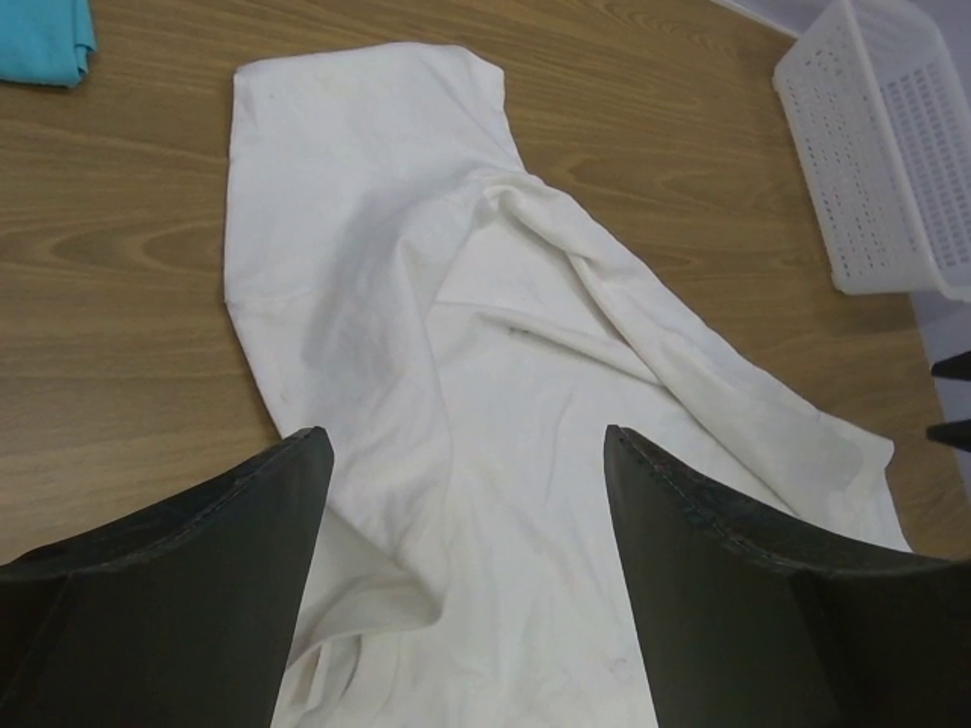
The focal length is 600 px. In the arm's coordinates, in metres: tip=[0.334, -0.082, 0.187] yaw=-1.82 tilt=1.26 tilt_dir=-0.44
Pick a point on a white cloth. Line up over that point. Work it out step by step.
White cloth: pixel (433, 310)
Spot straight below the gripper: (295, 499)
Error right in the image ≈ 0.067 m
Error up in the image ≈ 0.112 m
Image right, in the arm's axes = (cos(yaw), sin(yaw)) = (cos(-1.82), sin(-1.82)) = (-0.247, -0.969)
Image up, in the arm's axes = (-sin(yaw), cos(yaw)) = (0.969, -0.247)
Move = error right × image right + error up × image up = 0.067 × (-0.247, -0.969) + 0.112 × (0.969, -0.247) = (0.092, -0.093) m
New position = tip + move = (0.334, -0.082) + (0.092, -0.093) = (0.426, -0.175) m
Length of the move = √(0.092² + (-0.093)²) = 0.131 m
Lined up before the move (within 0.02 m)? 0.131 ≥ 0.02, so no
